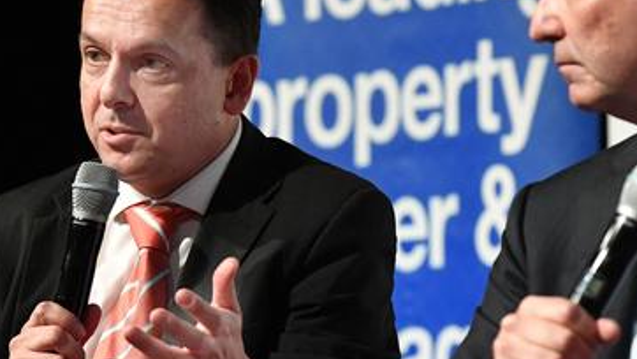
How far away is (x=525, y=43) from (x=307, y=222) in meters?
3.02

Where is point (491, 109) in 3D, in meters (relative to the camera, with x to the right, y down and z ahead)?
(0.41, -0.16, 8.77)

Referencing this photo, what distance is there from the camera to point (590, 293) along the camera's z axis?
4161mm

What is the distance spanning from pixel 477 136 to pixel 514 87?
20 cm

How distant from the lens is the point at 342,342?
5.53 metres

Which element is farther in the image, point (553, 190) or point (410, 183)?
point (410, 183)

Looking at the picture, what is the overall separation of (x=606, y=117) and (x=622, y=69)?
3520mm

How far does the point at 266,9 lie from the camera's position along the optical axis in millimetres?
9574

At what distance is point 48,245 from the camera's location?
5.98 m

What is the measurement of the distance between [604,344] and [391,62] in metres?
5.03

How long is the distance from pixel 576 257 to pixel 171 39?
0.94 meters

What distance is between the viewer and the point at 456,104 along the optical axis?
891 cm

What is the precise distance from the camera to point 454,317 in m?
8.78

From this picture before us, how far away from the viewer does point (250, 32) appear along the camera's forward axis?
6065mm

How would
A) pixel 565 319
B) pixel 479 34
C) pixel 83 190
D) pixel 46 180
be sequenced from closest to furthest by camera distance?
pixel 565 319 → pixel 83 190 → pixel 46 180 → pixel 479 34

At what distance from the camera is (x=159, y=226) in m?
5.80

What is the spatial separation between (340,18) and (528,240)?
13.6 ft

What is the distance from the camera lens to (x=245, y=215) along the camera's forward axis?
576 centimetres

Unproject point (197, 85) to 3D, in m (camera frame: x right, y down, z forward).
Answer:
(-0.19, -0.15, 5.80)

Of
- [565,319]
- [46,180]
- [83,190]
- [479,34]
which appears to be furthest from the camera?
[479,34]

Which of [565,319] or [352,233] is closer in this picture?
[565,319]

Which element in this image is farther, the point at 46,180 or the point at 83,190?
the point at 46,180

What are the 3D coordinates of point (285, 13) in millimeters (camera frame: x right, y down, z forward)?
(-83, -426, 9512)
